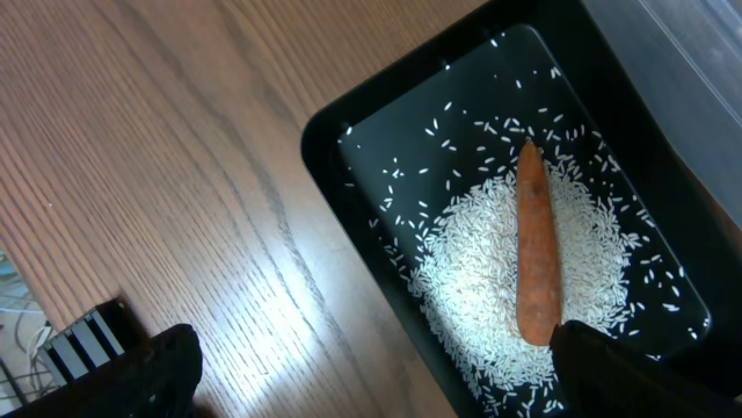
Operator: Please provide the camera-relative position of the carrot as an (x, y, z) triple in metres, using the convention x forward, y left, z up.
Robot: (0.233, -0.103, -0.042)
